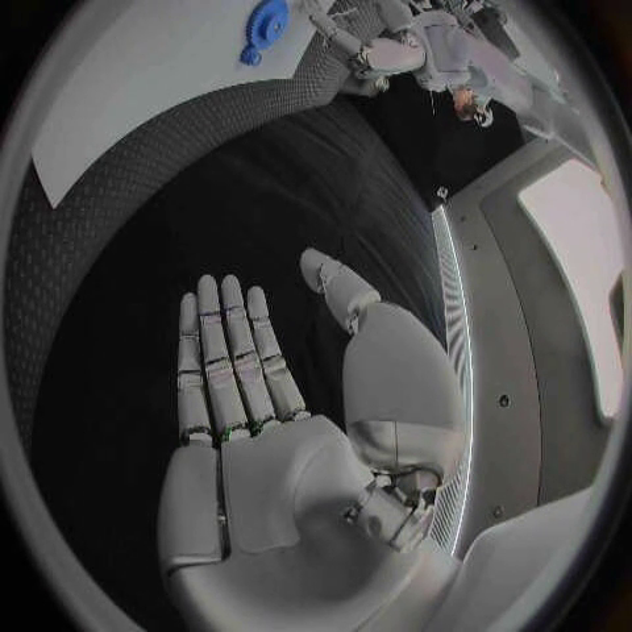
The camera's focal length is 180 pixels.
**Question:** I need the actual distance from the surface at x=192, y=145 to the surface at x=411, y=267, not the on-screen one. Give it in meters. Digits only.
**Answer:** 1.61

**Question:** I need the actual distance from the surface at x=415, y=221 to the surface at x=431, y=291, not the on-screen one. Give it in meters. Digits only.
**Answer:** 0.77

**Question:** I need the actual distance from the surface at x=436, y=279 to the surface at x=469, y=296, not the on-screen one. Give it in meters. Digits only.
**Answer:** 0.44

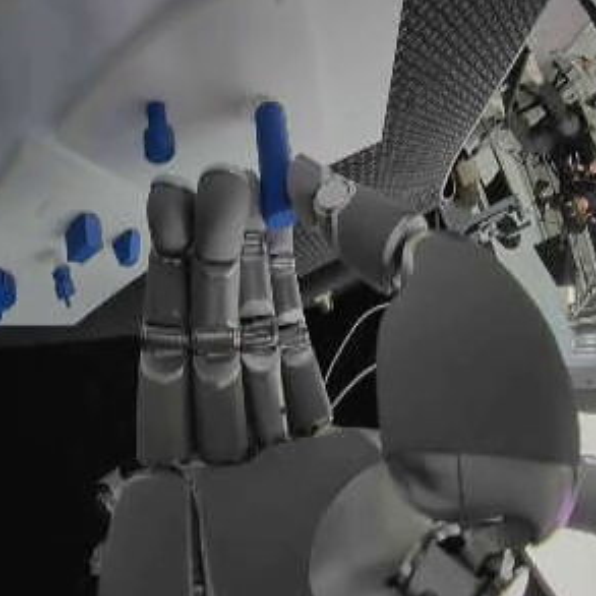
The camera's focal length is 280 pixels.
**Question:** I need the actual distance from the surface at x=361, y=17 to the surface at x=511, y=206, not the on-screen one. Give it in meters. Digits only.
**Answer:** 1.34

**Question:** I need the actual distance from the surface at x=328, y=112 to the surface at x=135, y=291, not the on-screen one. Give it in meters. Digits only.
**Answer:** 0.28

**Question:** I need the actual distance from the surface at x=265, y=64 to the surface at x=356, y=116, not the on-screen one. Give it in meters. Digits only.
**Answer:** 0.09

